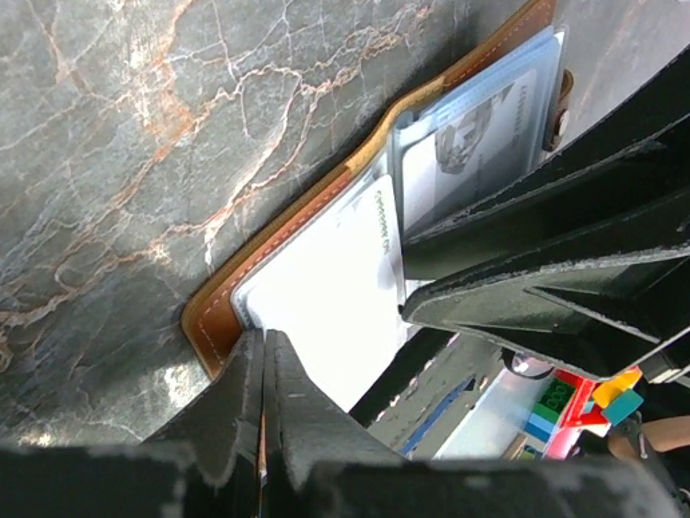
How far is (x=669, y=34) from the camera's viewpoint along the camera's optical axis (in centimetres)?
47.1

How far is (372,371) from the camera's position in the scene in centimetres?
21.0

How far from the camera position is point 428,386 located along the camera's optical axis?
319 mm

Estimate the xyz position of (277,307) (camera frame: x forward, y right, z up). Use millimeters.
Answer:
(148, -18, -12)

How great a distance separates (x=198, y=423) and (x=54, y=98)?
5.3cm

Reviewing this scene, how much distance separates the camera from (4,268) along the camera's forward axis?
8.5cm

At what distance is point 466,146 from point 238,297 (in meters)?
0.091

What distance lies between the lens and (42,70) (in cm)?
7.8

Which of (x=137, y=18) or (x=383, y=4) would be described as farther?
(x=383, y=4)

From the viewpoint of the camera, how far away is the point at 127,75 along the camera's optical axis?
0.297 ft

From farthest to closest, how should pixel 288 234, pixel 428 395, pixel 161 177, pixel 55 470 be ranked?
pixel 428 395, pixel 288 234, pixel 161 177, pixel 55 470

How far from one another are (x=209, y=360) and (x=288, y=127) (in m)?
0.058

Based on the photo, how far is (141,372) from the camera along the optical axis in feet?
0.399

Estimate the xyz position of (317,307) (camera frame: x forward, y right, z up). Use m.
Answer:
(0.163, -0.008, -0.014)

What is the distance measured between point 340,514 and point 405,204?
0.149 m

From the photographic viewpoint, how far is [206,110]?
0.108 metres

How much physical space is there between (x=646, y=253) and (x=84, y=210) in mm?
143

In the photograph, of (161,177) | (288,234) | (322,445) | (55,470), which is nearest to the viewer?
(55,470)

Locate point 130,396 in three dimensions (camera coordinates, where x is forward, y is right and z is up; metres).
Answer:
(0.122, -0.047, -0.030)

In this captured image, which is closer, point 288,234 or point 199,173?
point 199,173

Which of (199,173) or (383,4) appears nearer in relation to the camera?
(199,173)

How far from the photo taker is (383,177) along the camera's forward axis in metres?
0.160

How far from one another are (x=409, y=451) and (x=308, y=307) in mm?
198
